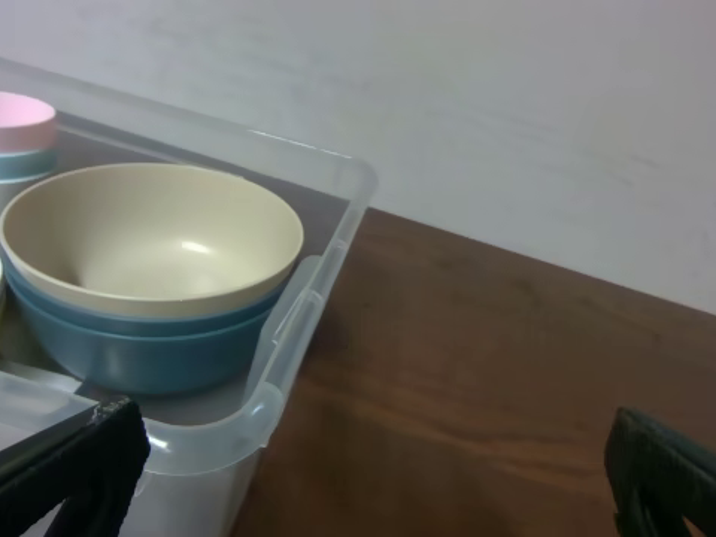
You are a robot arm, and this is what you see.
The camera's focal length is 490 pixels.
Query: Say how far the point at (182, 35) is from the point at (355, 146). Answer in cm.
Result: 25.1 centimeters
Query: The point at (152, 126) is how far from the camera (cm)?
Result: 64.6 centimeters
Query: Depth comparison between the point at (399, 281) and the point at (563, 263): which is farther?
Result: the point at (563, 263)
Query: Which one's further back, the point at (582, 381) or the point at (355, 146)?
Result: the point at (355, 146)
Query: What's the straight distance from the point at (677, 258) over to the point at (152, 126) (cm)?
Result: 68.1 centimeters
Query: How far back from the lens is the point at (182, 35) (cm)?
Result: 58.9 centimeters
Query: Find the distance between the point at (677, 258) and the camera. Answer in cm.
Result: 56.1 centimeters
